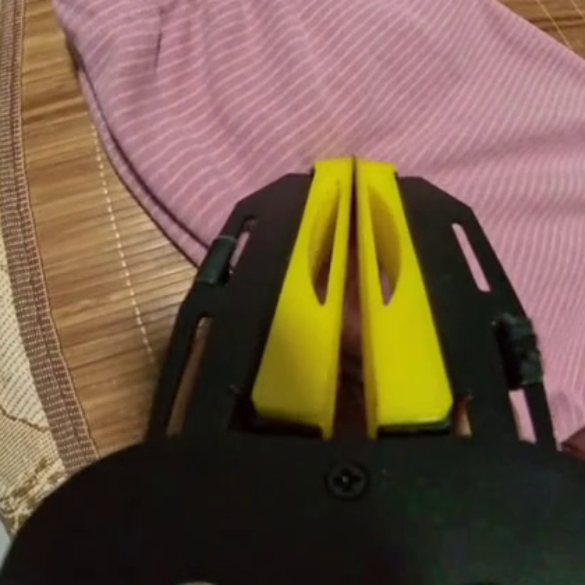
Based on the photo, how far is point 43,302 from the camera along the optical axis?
13.9 centimetres

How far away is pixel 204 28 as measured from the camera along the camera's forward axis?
15.6 cm

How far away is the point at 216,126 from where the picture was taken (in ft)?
0.507

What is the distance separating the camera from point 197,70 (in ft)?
0.510

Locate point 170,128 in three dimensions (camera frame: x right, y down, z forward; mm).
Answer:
(-53, -65, 152)

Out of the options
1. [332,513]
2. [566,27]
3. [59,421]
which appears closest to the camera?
[332,513]

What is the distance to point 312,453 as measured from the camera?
0.194ft

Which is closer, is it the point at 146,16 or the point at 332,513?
the point at 332,513

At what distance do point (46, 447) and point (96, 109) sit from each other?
13.9 cm

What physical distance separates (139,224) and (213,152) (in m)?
0.042

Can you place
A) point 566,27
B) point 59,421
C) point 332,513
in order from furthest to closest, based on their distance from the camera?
point 566,27, point 59,421, point 332,513

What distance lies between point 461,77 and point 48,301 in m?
0.215

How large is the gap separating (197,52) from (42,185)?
9.1 cm

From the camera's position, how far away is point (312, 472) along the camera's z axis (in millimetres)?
57

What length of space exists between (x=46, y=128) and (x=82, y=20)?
5.4cm

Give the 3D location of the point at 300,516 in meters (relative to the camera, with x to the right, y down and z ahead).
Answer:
(0.000, 0.032, 0.054)

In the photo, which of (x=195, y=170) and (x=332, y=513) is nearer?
(x=332, y=513)

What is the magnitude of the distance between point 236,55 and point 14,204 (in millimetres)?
118

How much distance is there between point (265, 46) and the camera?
15.6 centimetres

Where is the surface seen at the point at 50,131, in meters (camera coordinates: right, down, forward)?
(-0.108, -0.062, 0.146)

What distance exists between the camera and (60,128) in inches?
5.76

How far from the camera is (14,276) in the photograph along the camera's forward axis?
13.9 cm

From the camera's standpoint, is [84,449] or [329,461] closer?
[329,461]
